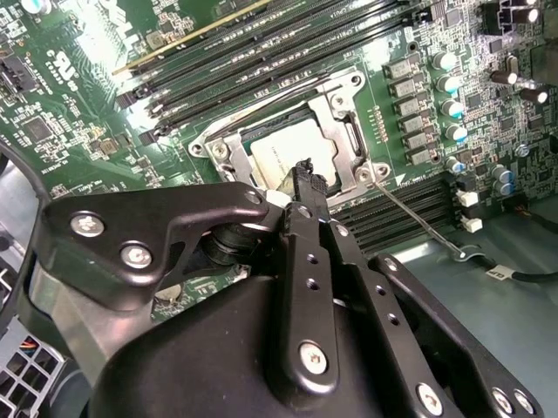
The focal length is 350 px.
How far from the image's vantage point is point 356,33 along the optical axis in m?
0.170

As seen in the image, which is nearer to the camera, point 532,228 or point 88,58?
point 88,58

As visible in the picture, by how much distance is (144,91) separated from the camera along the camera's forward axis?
0.571 ft

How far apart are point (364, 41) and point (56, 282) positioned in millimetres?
168

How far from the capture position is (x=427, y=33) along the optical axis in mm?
173

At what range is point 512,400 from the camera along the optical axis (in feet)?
0.259

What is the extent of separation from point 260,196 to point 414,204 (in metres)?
0.133

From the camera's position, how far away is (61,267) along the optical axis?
0.068 m

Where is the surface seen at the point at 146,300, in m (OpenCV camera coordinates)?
(-0.028, 0.019, 0.072)

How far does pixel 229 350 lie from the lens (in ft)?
0.218

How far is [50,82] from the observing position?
0.175 m

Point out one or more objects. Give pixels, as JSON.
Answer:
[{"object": "wire locking lever", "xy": [418, 216]}]

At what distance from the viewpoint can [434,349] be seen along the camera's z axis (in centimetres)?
9.8

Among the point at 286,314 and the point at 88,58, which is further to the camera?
the point at 88,58

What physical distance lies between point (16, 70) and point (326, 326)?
19.4 cm

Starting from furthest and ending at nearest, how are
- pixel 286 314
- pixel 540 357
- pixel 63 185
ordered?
pixel 63 185 > pixel 540 357 > pixel 286 314

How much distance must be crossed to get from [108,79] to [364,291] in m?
0.164

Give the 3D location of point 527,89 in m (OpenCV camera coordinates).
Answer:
(0.135, -0.064, 0.185)
